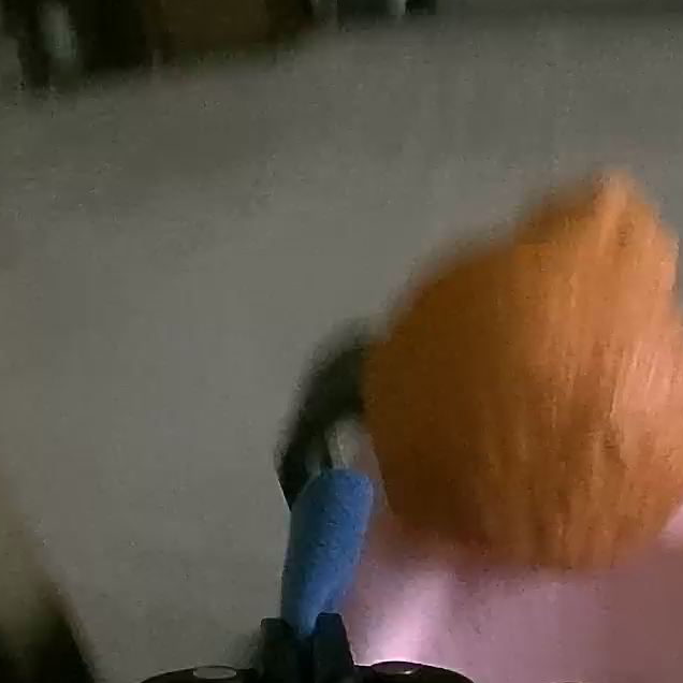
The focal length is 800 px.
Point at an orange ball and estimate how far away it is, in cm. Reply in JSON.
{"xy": [536, 383], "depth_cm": 19.3}
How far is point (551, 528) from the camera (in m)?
0.205
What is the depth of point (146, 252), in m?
1.275
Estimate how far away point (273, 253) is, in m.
1.181
